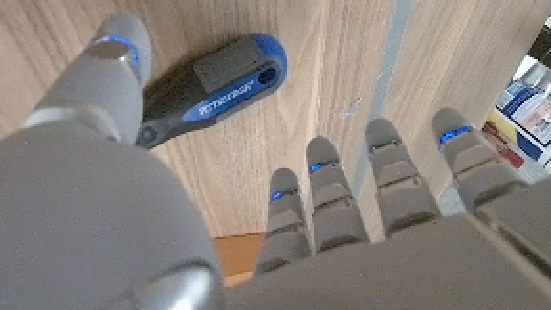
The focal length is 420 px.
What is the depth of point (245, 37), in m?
0.23
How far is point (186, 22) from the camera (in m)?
0.22
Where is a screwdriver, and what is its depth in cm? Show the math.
Position in the image: (209, 90)
Edges: (191, 60), (223, 119)
Size in the image = √((223 - 191)² + (119 - 60)²) = 67 px
Physical size ≈ 3.4 cm
Distance from the camera = focal length × physical size / size in the image = 420 × 3.4 / 67 = 21.3 cm
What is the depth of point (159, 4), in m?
0.20
